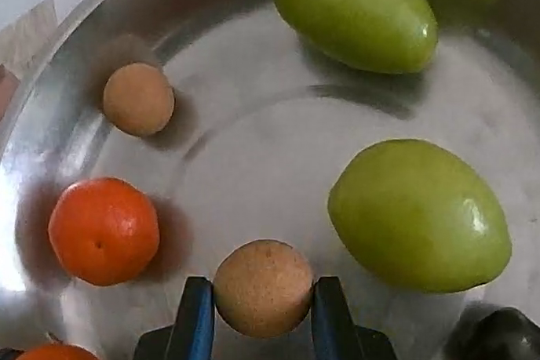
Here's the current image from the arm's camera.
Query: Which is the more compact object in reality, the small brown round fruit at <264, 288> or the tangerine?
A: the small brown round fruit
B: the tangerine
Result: A
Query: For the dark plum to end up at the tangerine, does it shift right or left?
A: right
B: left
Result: B
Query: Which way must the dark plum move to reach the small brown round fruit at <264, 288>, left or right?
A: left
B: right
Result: A
